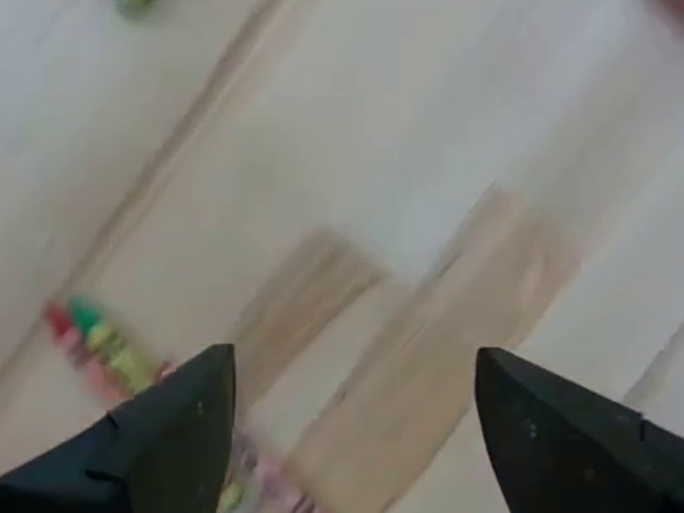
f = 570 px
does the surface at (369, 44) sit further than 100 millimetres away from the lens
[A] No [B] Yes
B
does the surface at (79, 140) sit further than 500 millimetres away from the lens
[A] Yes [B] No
B
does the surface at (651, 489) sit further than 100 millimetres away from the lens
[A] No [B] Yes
A
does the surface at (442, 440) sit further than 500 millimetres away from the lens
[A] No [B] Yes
A
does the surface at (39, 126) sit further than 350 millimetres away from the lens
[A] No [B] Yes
A
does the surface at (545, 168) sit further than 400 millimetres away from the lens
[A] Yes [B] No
B
